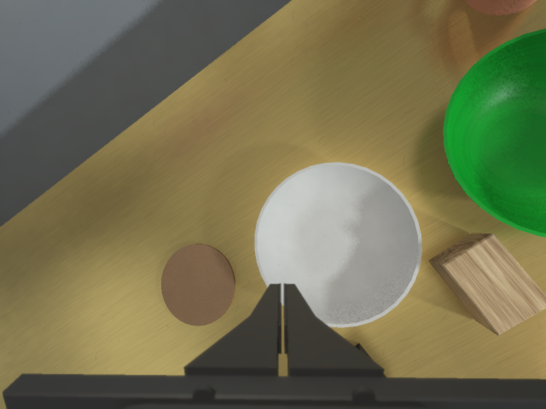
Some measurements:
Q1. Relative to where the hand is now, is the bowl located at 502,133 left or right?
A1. right

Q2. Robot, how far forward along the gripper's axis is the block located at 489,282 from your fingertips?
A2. 4.3 in

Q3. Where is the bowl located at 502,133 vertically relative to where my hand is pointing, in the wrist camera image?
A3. 2.6 in up

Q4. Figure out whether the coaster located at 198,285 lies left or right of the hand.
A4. left

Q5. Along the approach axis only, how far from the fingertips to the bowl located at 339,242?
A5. 7.0 in

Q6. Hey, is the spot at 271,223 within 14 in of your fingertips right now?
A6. yes

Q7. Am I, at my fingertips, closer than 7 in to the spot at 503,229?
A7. no

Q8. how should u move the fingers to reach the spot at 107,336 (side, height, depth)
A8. 8.5 in left, 7.1 in down, 7.8 in forward

